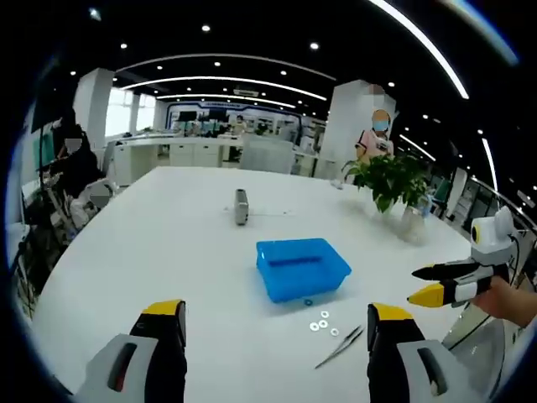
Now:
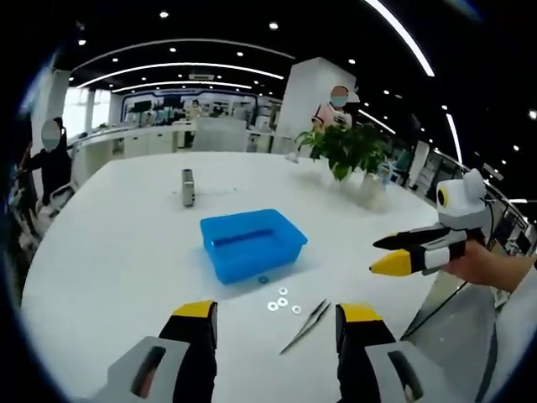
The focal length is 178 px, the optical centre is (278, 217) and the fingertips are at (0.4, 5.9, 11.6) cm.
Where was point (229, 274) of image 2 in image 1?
[280, 295]
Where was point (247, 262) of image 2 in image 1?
[298, 286]
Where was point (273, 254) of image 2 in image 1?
[319, 281]
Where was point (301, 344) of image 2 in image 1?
[334, 362]
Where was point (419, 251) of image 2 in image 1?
[451, 284]
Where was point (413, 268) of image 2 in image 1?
[444, 300]
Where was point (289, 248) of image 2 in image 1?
[334, 276]
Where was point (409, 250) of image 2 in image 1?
[443, 284]
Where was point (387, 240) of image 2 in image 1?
[424, 270]
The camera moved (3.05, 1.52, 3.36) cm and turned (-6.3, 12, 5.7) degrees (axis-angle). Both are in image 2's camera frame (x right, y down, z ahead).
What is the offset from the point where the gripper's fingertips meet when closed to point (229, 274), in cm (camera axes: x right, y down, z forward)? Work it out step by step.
Match in image 1: (280, 295)
Lens distortion: too large to triangulate
Estimated depth ≈ 25.5 cm
Right of the camera ≈ -7.5 cm
Down from the camera ≈ 8.8 cm
Offset = (right, down, depth) − fingertips = (-7.5, 8.8, 25.5) − (0.4, 5.9, 11.6) = (-7.9, 2.9, 13.9) cm
Between the fingers? no
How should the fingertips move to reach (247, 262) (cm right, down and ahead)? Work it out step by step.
Match in image 1: (298, 286)
Lens distortion: too large to triangulate
Estimated depth ≈ 26.1 cm
Right of the camera ≈ -4.8 cm
Down from the camera ≈ 6.8 cm
Offset = (right, down, depth) − fingertips = (-4.8, 6.8, 26.1) − (0.4, 5.9, 11.6) = (-5.2, 0.9, 14.5) cm
Between the fingers? no
